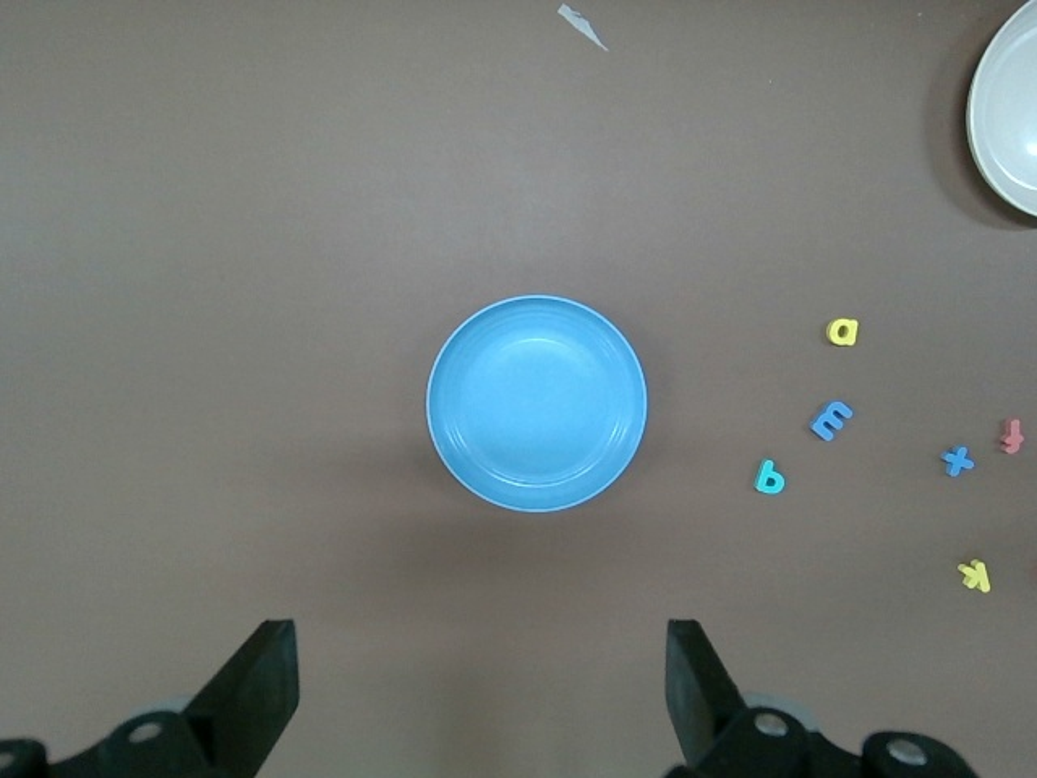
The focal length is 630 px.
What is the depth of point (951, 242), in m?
0.572
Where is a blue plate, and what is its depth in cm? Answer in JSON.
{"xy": [537, 402], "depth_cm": 58.2}
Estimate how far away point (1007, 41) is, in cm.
53.4
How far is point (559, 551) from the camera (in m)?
0.609
